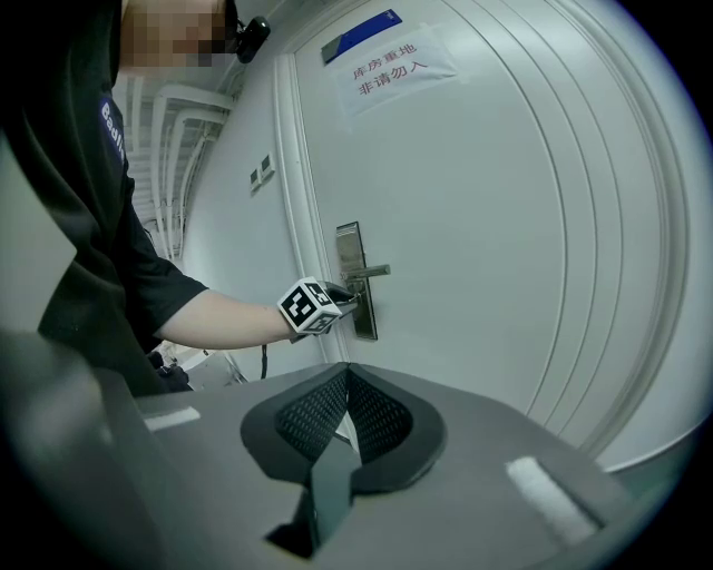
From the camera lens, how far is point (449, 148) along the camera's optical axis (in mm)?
258

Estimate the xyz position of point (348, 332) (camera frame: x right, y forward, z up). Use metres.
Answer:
(-0.026, 0.536, -0.162)

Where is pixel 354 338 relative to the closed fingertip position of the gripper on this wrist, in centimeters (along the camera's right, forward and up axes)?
(0.3, 42.0, -12.8)

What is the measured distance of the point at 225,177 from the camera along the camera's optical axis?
0.802 meters

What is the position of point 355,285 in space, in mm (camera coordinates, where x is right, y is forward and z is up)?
(-1, 461, -8)

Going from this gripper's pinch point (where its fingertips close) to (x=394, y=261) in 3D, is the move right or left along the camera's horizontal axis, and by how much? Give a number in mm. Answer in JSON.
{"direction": "right", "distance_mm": 99}

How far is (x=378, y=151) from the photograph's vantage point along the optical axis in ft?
1.108

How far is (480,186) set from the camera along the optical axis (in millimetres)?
251

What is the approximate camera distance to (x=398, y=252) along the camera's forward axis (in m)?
0.383

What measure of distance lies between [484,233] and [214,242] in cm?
165.9

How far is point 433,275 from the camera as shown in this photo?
0.351 metres

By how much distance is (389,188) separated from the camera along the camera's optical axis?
352 millimetres

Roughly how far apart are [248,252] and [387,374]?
91.6 centimetres

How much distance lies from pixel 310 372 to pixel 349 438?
0.983 meters

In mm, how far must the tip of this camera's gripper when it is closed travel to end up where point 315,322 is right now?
183

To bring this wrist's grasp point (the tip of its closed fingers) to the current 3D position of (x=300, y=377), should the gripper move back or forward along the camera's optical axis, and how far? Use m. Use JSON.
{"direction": "back", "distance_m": 0.024}

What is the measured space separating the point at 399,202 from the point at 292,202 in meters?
0.344

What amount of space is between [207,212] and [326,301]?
1.626 meters

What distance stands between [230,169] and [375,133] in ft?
3.149

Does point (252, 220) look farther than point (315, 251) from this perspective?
Yes

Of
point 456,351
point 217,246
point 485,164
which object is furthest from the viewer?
point 217,246

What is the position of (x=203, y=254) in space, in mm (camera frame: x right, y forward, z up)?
(-1674, 1463, 312)

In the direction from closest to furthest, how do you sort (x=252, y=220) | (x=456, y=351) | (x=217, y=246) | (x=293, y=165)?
(x=456, y=351)
(x=293, y=165)
(x=252, y=220)
(x=217, y=246)

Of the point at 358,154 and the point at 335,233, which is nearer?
the point at 358,154

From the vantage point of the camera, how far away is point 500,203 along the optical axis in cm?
23.9

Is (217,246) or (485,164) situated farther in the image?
(217,246)

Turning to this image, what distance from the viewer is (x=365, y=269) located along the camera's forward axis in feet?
1.258
